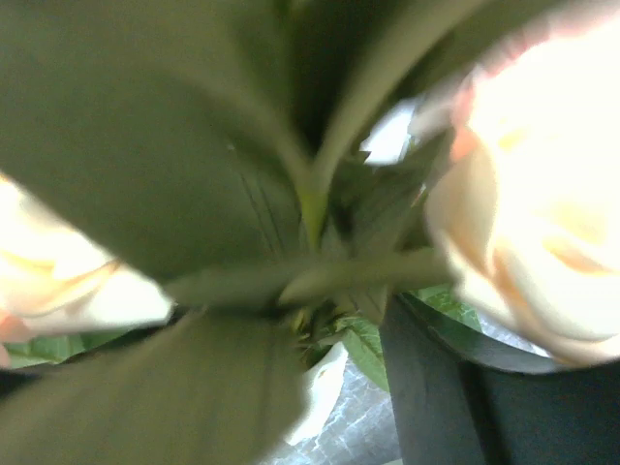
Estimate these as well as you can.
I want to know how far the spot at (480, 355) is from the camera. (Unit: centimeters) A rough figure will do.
Approximately 7cm
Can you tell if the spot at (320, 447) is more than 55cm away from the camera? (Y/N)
N
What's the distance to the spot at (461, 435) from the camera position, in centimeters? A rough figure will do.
Approximately 7cm
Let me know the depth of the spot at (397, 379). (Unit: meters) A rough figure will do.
Approximately 0.12m
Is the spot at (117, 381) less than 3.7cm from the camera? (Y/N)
N
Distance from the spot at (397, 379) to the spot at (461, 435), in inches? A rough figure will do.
Approximately 2in
